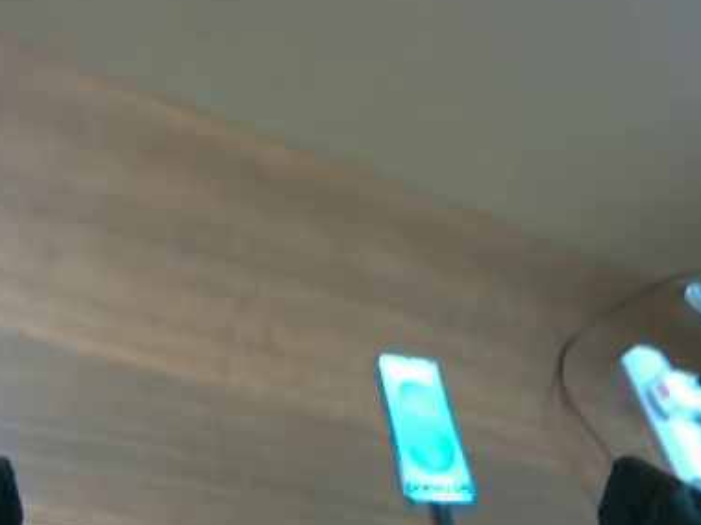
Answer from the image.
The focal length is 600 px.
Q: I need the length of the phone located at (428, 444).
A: 14.3 cm
